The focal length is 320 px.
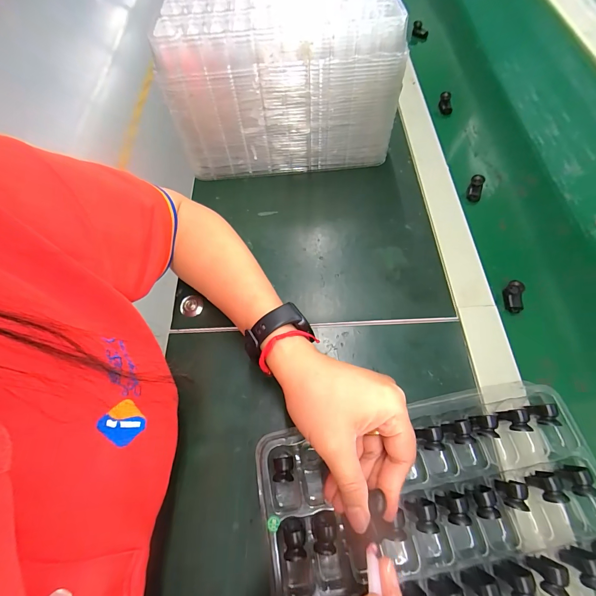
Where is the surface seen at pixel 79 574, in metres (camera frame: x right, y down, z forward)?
(-0.105, 0.133, 0.152)

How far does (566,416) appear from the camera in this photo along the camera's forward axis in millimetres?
254

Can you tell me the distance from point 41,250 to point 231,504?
9.23 inches

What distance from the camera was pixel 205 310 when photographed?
34.1 centimetres

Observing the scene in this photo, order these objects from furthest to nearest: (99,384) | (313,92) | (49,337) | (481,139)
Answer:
(481,139), (313,92), (99,384), (49,337)

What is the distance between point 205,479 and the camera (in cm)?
27.4

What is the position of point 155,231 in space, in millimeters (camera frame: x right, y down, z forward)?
(-121, -56, 268)

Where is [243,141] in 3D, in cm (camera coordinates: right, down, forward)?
(-6.6, -19.0, 38.4)

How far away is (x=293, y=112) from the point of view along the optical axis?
360mm

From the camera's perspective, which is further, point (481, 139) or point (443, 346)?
point (481, 139)

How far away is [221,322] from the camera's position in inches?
13.24

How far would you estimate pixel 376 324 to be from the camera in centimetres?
32.9

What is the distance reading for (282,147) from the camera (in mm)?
397

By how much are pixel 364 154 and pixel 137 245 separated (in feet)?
1.010

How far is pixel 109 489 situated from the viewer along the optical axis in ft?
0.571

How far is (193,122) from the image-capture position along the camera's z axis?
372 millimetres

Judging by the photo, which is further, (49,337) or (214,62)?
(214,62)

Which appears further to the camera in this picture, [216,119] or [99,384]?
[216,119]

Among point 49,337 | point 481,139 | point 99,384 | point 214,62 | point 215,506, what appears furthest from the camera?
point 481,139

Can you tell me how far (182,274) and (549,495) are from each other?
0.357 m

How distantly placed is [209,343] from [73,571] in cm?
19.5

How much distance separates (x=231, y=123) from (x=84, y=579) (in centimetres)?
39.9

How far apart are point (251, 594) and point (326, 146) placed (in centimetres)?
44.5
